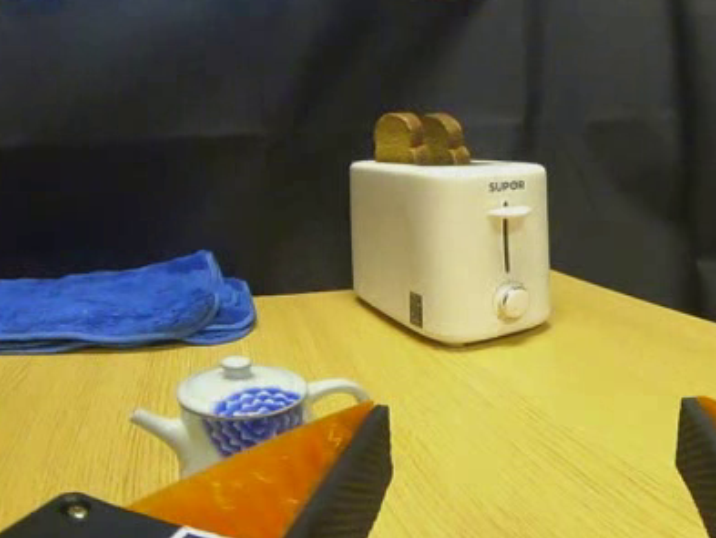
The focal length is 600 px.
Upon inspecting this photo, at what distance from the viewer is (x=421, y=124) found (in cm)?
51.0

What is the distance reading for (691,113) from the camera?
64.3 cm

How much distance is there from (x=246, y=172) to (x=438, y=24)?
30.6cm

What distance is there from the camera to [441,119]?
514 mm

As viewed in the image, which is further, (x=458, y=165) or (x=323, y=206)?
(x=323, y=206)

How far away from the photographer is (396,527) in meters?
0.25

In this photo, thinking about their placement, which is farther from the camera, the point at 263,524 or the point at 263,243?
the point at 263,243

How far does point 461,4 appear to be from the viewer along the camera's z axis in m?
0.65

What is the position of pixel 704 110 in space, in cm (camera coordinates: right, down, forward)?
(44.2, -22.4, 62.5)

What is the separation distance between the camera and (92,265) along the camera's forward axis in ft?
1.97

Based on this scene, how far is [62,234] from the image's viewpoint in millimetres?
577

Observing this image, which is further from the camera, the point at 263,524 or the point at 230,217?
the point at 230,217

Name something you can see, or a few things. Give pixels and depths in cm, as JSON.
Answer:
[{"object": "teapot", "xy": [243, 409], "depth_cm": 23.8}]

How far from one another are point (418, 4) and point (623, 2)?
29.5 cm

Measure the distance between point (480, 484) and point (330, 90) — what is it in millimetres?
497

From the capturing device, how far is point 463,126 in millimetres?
689

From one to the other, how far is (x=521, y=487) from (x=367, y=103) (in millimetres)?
508

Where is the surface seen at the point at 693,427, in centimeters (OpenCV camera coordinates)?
(7.9, 4.9, 12.4)
